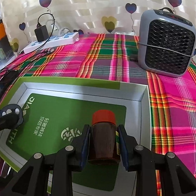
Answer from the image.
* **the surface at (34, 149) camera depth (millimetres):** 119
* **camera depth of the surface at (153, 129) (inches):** 5.0
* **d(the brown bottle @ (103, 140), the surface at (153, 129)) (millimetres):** 79
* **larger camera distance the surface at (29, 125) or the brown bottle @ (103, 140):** surface at (29, 125)
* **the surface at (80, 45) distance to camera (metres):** 0.314
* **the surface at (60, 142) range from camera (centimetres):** 12.5
